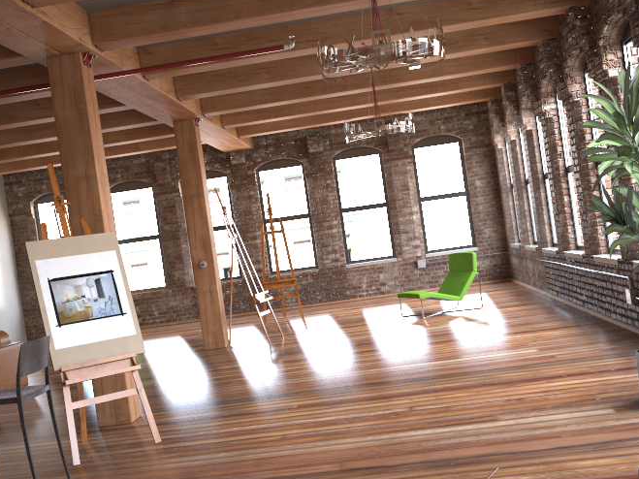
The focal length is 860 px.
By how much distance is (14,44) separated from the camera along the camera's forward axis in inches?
254

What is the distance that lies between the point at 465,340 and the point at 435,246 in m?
7.11

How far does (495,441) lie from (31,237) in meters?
13.4

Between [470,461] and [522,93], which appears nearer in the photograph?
[470,461]

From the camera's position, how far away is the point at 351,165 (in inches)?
640

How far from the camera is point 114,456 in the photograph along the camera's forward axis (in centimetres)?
591

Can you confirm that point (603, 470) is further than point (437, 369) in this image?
No

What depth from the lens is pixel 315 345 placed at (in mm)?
10374

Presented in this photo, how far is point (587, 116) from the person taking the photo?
9.48m

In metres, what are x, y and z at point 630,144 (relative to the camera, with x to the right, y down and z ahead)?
(1.86, -0.57, 5.22)

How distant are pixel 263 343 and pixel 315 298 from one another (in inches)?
194

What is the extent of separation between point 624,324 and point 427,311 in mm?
4166

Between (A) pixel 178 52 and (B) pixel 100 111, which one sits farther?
(B) pixel 100 111

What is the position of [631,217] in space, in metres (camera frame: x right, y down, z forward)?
(1.93, -0.13, 5.38)

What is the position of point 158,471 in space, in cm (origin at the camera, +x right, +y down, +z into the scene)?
(-101, 145, 532)

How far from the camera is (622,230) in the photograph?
537cm

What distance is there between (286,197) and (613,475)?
493 inches

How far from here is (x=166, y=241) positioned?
1636cm

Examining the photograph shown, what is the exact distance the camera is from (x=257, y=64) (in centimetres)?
983

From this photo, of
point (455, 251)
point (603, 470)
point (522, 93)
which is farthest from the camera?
point (455, 251)

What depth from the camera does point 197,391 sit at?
8.18m

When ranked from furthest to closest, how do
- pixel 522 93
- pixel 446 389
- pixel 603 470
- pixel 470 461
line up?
pixel 522 93 > pixel 446 389 > pixel 470 461 > pixel 603 470

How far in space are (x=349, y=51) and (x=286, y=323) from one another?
8.78 meters
